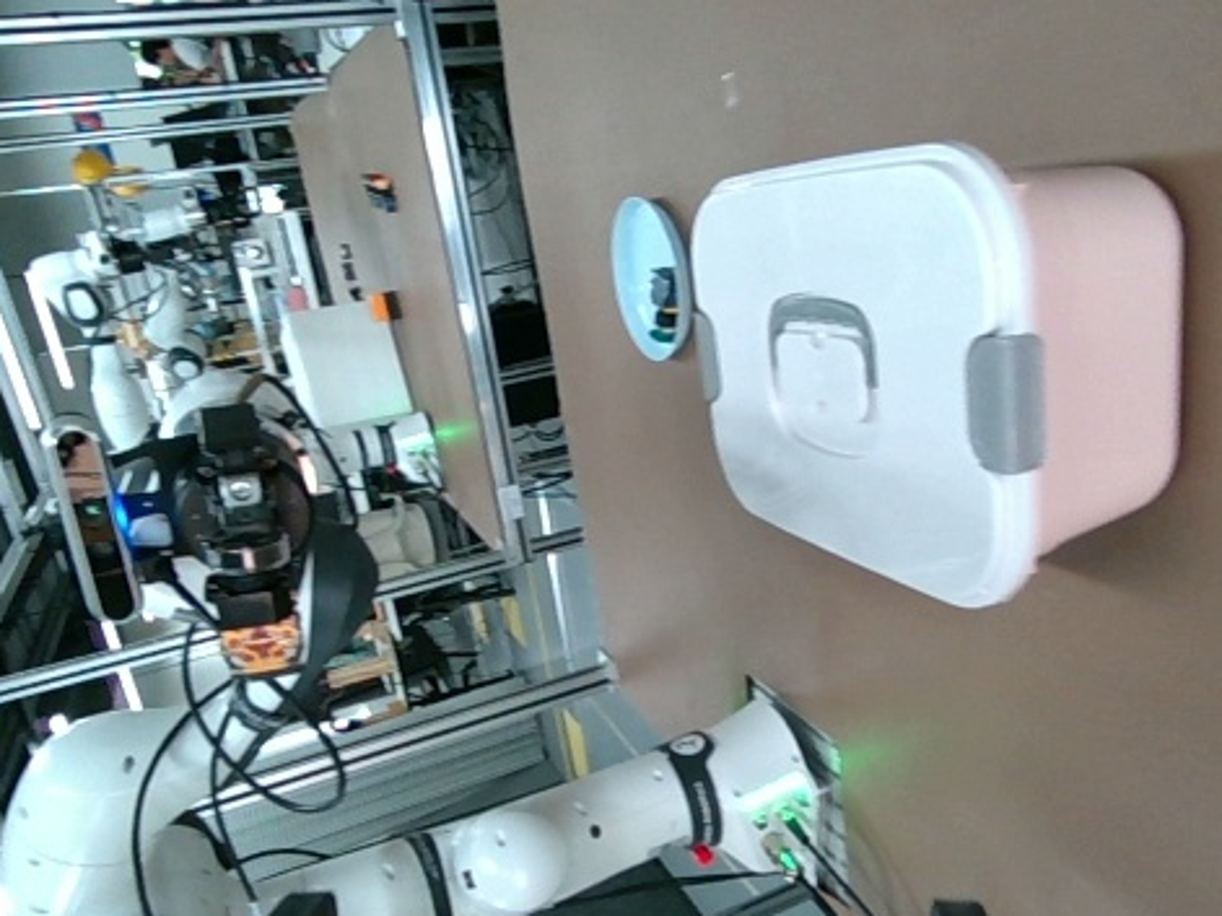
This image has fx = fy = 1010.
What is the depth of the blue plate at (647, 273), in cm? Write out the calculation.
Actual size ≈ 17.8 cm
Edge pixels: (641, 199), (662, 358)
Size in the image = √((662 − 641)² + (358 − 199)²) = 160 px
Distance from the camera = focal length × actual size / size in the image = 1010 × 17.8 / 160 = 112.4 cm
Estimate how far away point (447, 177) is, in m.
2.062
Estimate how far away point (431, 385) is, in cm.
267.6
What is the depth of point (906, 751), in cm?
92.4
